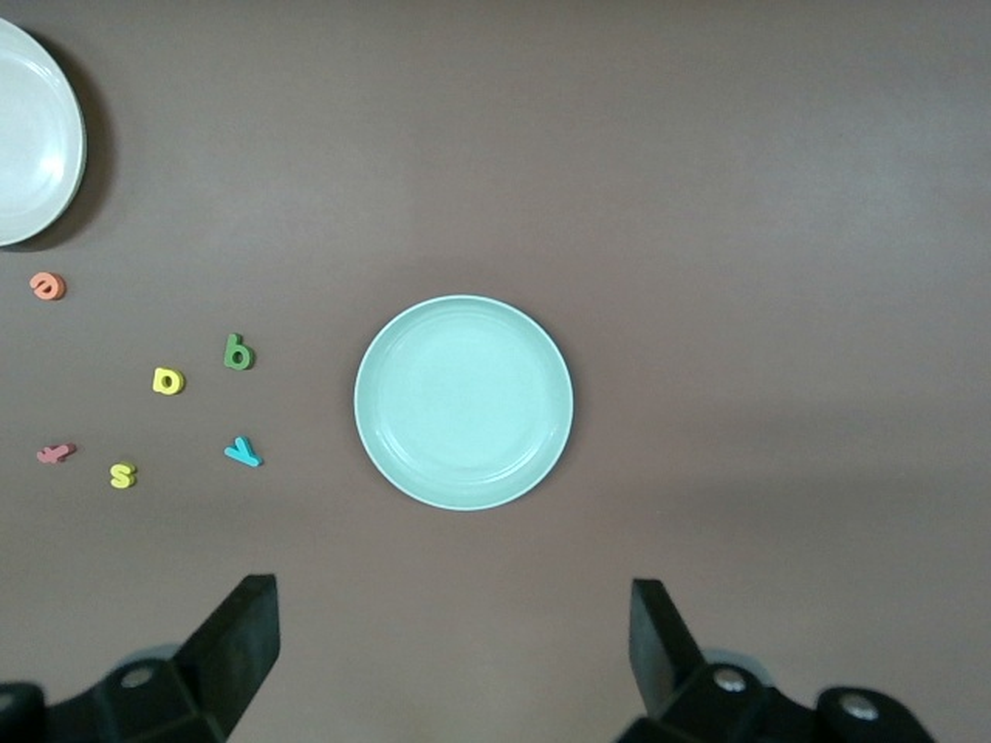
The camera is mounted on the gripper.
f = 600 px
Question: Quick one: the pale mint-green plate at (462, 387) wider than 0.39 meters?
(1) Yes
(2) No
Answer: 2

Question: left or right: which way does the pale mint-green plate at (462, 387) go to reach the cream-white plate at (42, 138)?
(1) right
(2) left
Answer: 2

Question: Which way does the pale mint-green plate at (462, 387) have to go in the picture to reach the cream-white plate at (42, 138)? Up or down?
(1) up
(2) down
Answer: 1

